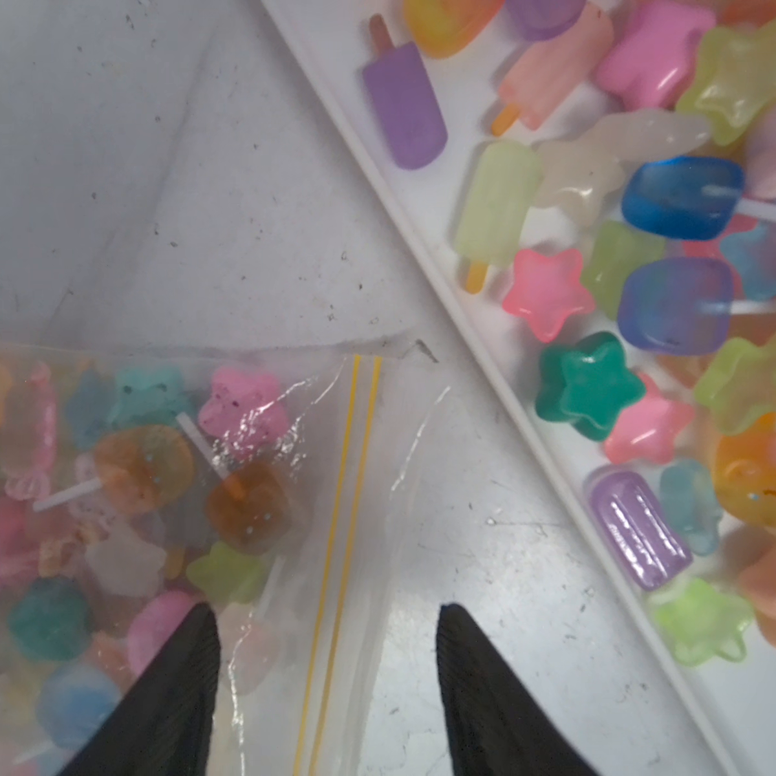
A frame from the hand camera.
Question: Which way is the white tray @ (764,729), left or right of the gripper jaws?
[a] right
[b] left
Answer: a

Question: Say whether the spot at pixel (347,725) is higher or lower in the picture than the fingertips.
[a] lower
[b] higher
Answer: a

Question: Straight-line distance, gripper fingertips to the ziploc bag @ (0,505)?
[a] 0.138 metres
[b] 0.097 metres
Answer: b

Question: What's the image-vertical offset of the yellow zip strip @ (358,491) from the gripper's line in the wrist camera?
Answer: 0.006 metres up

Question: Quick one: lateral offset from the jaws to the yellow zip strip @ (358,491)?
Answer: 0.007 metres to the right

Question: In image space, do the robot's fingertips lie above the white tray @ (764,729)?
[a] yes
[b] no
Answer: a

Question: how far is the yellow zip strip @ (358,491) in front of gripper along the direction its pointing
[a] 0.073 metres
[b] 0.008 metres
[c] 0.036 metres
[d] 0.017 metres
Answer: c

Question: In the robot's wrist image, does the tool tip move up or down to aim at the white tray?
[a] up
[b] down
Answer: b

